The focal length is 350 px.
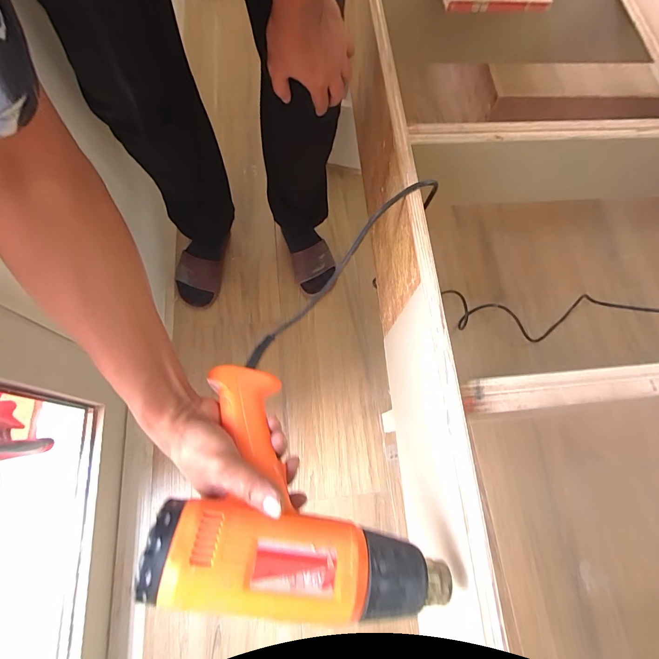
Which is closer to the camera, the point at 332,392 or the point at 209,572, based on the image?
the point at 209,572

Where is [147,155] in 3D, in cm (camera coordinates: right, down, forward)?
(-30.4, -29.0, 58.8)

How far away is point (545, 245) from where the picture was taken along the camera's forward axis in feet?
3.15

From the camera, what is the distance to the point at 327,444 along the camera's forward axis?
74.3 centimetres

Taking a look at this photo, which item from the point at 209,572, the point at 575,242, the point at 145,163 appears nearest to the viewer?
the point at 209,572

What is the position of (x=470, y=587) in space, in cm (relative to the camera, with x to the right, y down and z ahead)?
(12.1, 22.2, 30.3)

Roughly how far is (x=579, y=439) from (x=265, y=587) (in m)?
0.79

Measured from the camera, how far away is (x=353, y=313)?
857 millimetres

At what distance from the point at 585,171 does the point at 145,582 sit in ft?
3.33

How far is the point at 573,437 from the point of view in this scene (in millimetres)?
771

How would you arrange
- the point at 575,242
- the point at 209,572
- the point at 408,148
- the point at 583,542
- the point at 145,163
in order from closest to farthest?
the point at 209,572 < the point at 408,148 < the point at 145,163 < the point at 583,542 < the point at 575,242

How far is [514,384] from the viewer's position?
16.23 inches

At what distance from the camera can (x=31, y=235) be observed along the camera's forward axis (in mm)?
244

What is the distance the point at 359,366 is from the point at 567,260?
0.66m

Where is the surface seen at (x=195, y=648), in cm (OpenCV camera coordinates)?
(-22.8, 54.5, 60.2)

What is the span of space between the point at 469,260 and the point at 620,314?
16.28 inches

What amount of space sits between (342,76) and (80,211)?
38.8cm

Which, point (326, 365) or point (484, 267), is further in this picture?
point (484, 267)

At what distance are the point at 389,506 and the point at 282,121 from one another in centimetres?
76.9

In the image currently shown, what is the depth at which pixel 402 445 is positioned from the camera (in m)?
0.50

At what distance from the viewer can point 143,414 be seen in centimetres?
28.9

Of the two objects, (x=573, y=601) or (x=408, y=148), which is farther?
(x=573, y=601)

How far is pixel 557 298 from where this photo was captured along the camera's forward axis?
0.91m
